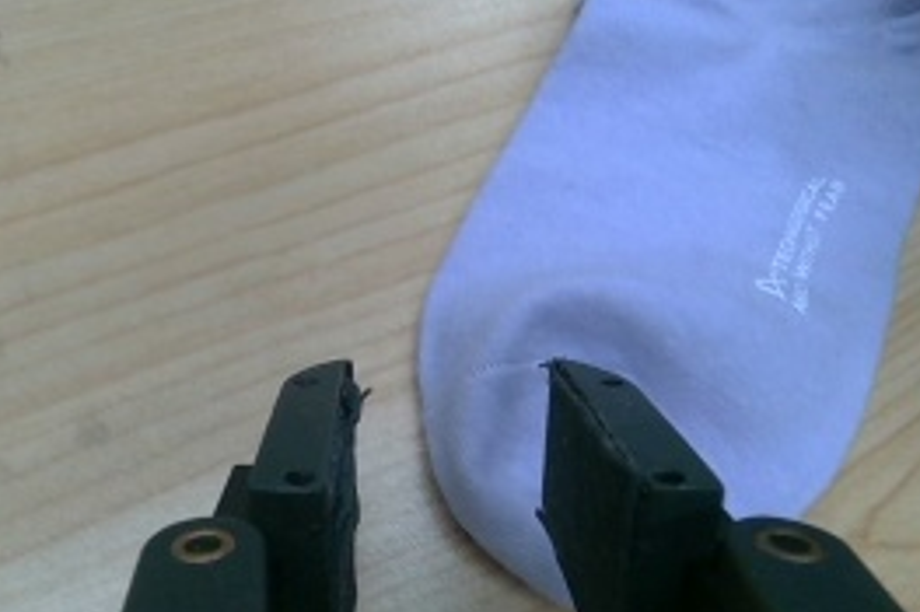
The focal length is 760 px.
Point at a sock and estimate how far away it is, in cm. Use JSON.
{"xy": [676, 253], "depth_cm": 14.7}
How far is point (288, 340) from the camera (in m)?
0.141
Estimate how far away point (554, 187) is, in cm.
15.5
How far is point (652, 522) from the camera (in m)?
0.072
